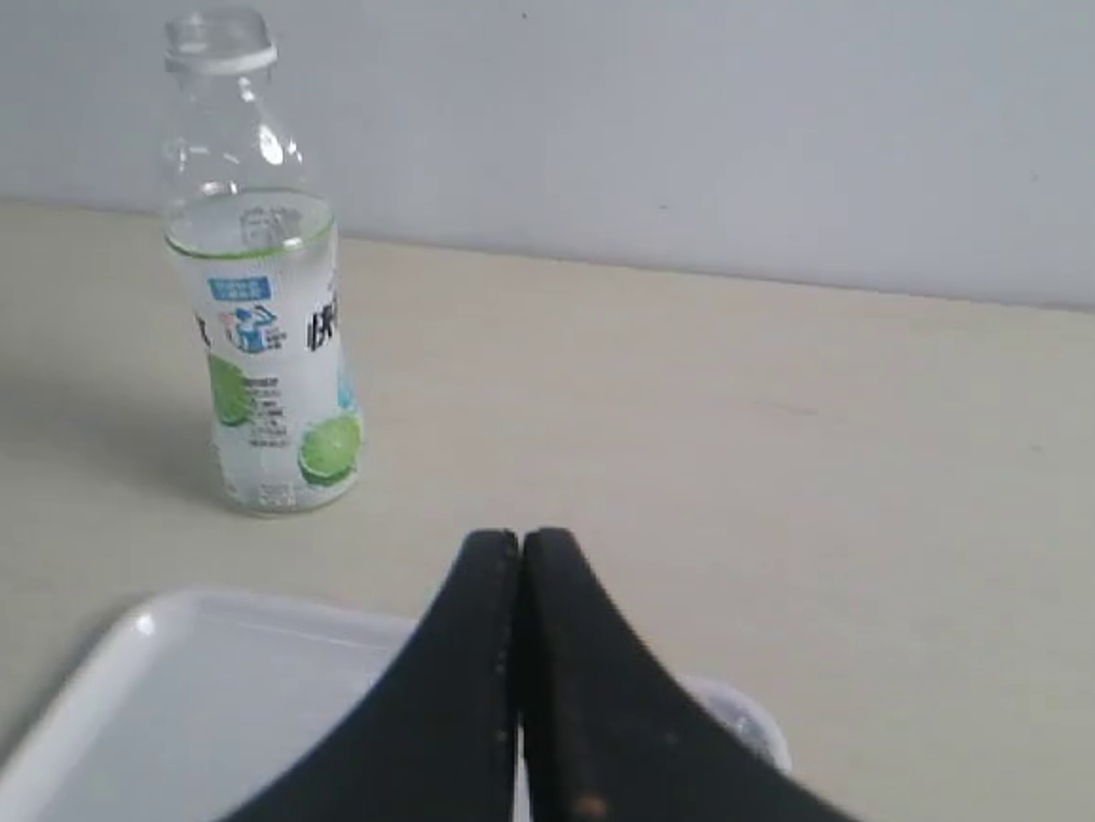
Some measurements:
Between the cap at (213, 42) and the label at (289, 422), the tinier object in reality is the cap.
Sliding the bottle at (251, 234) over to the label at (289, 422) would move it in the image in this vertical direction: down.
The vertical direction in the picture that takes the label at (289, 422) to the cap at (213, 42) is up.
